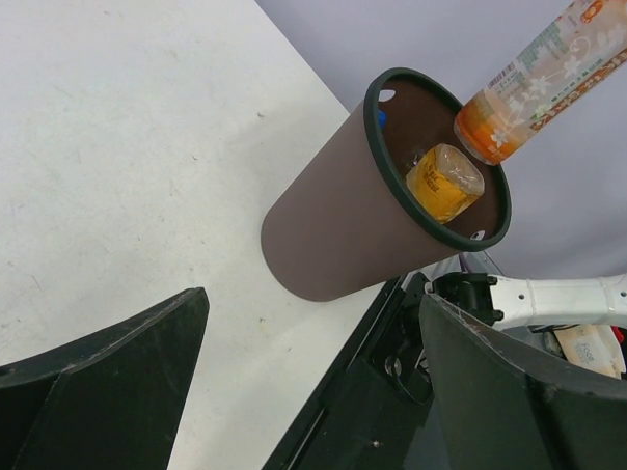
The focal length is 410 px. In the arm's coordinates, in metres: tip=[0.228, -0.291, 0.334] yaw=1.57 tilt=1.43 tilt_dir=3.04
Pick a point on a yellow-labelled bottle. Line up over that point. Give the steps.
Yellow-labelled bottle: pixel (445, 182)
Where the gripper would land: (131, 406)
Gap right in the image ≈ 0.173 m
Gap up in the image ≈ 0.174 m
Image right, in the arm's axes = (cos(yaw), sin(yaw)) = (cos(1.57), sin(1.57)) = (0.001, 1.000)
Image up, in the arm's axes = (-sin(yaw), cos(yaw)) = (-1.000, 0.001)
Move = gap right × image right + gap up × image up = 0.173 × (0.001, 1.000) + 0.174 × (-1.000, 0.001) = (-0.174, 0.173) m
Target = tip + move = (0.228, -0.291) + (-0.174, 0.173) = (0.054, -0.118) m
Distance to move = √((-0.174)² + 0.173²) = 0.245 m
Already lined up (within 0.02 m)? 0.245 ≥ 0.02, so no
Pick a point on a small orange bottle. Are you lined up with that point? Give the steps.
Small orange bottle: pixel (595, 36)
Where the gripper would land: (131, 406)
Gap right in the image ≈ 0.186 m
Gap up in the image ≈ 0.223 m
Image right, in the arm's axes = (cos(yaw), sin(yaw)) = (cos(1.57), sin(1.57)) = (0.001, 1.000)
Image up, in the arm's axes = (-sin(yaw), cos(yaw)) = (-1.000, 0.001)
Move = gap right × image right + gap up × image up = 0.186 × (0.001, 1.000) + 0.223 × (-1.000, 0.001) = (-0.223, 0.186) m
Target = tip + move = (0.228, -0.291) + (-0.223, 0.186) = (0.005, -0.105) m
Distance to move = √((-0.223)² + 0.186²) = 0.290 m
Lined up (within 0.02 m)? 0.290 ≥ 0.02, so no
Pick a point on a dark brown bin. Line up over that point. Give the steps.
Dark brown bin: pixel (346, 228)
Where the gripper would land: (131, 406)
Gap right in the image ≈ 0.128 m
Gap up in the image ≈ 0.156 m
Image right, in the arm's axes = (cos(yaw), sin(yaw)) = (cos(1.57), sin(1.57)) = (0.001, 1.000)
Image up, in the arm's axes = (-sin(yaw), cos(yaw)) = (-1.000, 0.001)
Move = gap right × image right + gap up × image up = 0.128 × (0.001, 1.000) + 0.156 × (-1.000, 0.001) = (-0.156, 0.128) m
Target = tip + move = (0.228, -0.291) + (-0.156, 0.128) = (0.072, -0.163) m
Distance to move = √((-0.156)² + 0.128²) = 0.202 m
Already lined up (within 0.02 m)? 0.202 ≥ 0.02, so no
